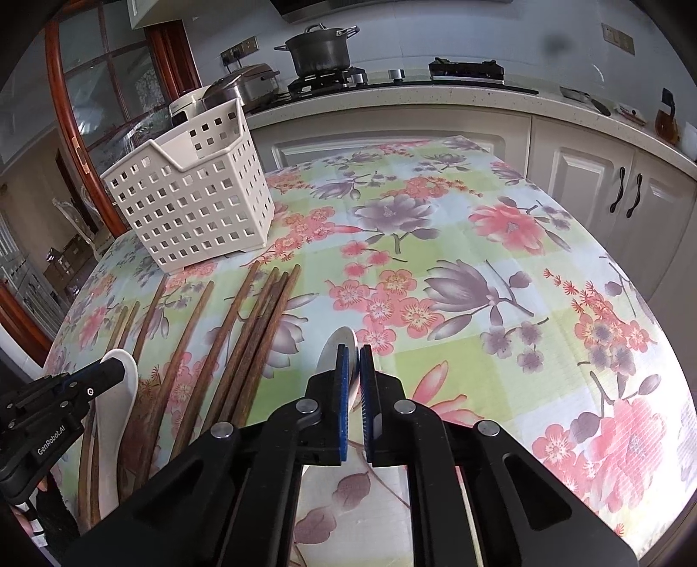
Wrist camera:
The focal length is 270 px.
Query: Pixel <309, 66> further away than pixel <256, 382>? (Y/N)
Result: Y
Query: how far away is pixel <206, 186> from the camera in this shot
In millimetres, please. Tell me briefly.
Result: Maybe 202 mm.
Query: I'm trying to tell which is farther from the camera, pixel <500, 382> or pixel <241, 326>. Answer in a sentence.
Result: That would be pixel <241, 326>.
